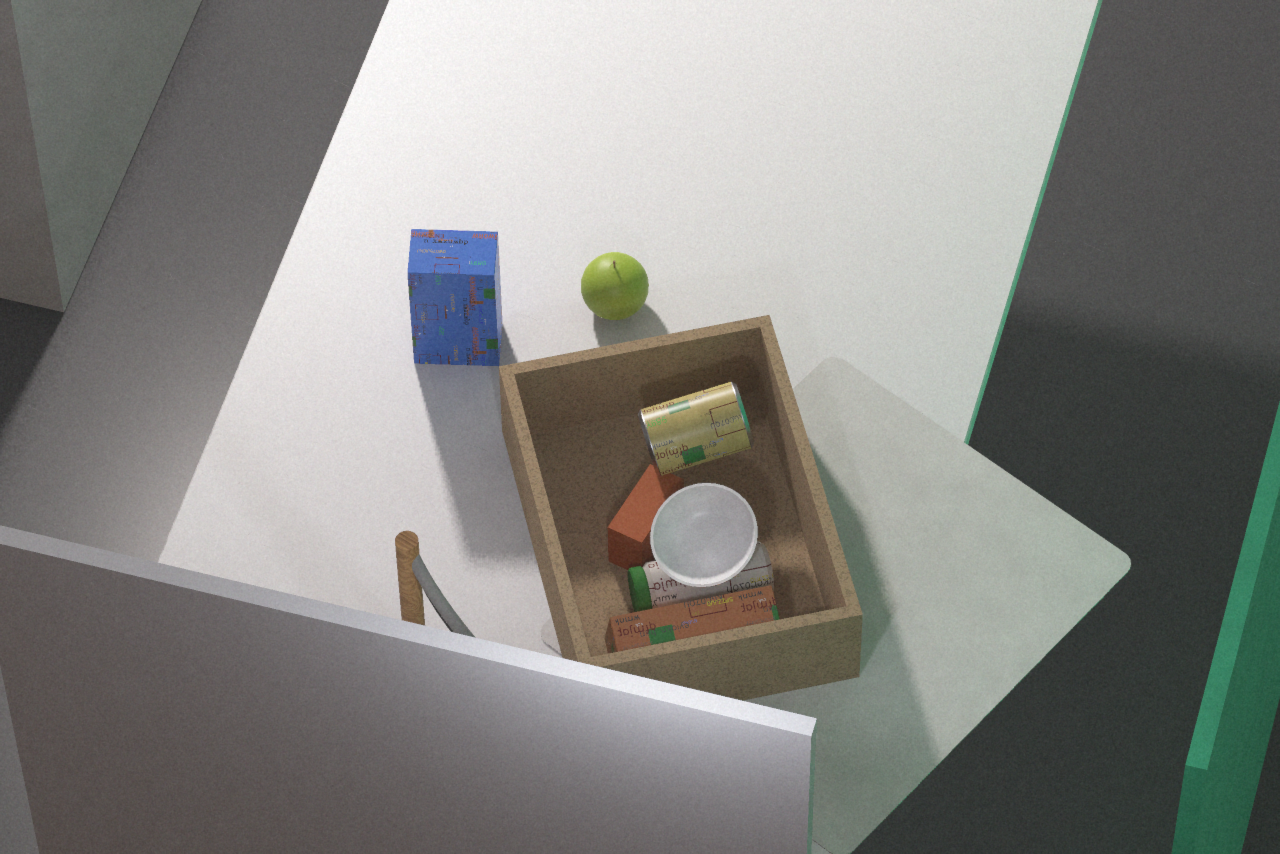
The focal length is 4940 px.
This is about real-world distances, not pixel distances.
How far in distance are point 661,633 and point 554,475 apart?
30.0cm

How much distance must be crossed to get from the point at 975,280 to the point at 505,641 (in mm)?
706

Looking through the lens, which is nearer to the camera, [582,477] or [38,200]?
[582,477]

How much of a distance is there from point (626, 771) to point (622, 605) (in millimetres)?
602

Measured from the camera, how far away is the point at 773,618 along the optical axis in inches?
203.00

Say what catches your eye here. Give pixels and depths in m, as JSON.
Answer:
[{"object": "box", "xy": [455, 297], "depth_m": 5.361}, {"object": "block", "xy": [639, 519], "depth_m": 5.255}]

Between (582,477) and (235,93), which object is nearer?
(582,477)

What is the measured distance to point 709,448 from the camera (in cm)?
524.3

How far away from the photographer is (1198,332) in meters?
6.429

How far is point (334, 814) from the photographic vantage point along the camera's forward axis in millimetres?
4907

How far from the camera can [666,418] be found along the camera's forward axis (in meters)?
5.240

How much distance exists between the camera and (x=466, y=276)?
17.485 feet

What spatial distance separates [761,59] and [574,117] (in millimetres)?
232

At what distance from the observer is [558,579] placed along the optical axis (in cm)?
514.8

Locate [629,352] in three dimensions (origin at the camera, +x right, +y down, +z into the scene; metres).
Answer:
(-0.011, -0.080, 5.320)

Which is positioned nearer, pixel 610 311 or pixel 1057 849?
pixel 610 311

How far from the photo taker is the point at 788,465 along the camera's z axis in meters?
5.327

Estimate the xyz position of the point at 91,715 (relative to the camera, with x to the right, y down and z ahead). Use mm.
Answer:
(-543, 285, 4885)
